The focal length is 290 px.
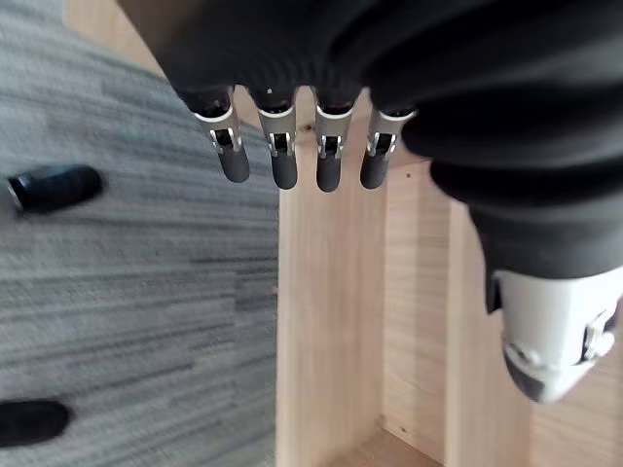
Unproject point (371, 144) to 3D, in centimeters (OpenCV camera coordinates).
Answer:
(2.4, -4.5, 13.6)

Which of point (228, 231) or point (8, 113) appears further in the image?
point (228, 231)

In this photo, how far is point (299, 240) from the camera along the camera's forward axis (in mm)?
723

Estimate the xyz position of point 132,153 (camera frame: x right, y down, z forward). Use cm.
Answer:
(-34.7, -16.6, 54.7)

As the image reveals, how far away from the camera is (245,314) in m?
0.69

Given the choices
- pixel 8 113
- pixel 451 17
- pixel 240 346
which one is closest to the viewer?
pixel 451 17

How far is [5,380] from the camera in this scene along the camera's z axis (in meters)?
0.44

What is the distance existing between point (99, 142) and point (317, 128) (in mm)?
553

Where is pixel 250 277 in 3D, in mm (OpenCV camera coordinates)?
(-165, 84, 701)

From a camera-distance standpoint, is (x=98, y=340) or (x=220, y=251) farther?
(x=220, y=251)

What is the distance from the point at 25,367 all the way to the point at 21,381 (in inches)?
0.89

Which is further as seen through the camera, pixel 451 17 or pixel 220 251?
pixel 220 251

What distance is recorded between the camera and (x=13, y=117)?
1.462 feet

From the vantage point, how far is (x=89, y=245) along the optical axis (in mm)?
506

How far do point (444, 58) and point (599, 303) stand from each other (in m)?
0.06

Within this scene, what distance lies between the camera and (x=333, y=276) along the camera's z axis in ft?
2.57

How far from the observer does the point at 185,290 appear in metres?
0.61

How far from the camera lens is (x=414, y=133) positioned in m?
0.07

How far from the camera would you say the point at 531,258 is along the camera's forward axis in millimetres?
63

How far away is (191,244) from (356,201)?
0.45 meters

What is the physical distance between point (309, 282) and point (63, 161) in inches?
20.69

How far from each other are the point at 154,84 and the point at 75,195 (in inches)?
10.03

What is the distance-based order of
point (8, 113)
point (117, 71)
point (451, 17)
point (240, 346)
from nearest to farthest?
point (451, 17), point (8, 113), point (117, 71), point (240, 346)
